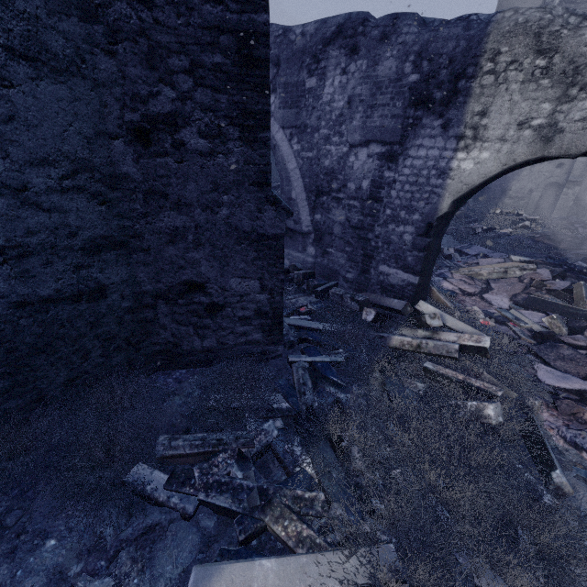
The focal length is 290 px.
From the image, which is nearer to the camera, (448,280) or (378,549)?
(378,549)

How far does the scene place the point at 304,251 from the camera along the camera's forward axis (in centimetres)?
641

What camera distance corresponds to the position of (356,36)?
173 inches

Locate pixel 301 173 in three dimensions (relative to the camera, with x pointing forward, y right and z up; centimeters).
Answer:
(577, 15, 235)

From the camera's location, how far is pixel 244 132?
2.92 metres

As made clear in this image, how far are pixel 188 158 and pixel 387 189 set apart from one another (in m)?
3.15

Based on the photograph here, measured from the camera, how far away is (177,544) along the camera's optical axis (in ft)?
7.49

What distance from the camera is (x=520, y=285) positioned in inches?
259

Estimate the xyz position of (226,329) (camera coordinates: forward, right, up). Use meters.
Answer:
(3.90, -0.90, -0.48)

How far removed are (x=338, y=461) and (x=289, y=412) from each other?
2.42ft

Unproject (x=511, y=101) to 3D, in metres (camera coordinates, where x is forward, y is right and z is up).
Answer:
(3.42, 2.54, 2.24)

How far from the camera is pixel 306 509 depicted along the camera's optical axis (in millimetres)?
2439

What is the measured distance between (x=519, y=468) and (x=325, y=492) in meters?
1.87

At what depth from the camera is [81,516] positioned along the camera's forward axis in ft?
7.39

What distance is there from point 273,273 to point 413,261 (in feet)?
8.06

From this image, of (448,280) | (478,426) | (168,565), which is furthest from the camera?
(448,280)

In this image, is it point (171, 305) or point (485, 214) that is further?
point (485, 214)

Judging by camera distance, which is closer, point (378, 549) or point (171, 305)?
point (378, 549)

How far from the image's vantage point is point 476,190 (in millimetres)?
4156

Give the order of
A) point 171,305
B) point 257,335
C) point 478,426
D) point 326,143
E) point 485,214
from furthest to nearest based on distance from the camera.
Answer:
point 485,214
point 326,143
point 257,335
point 171,305
point 478,426

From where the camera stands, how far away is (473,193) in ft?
14.0

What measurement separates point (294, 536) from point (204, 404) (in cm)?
149

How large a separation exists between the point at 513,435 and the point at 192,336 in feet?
12.6
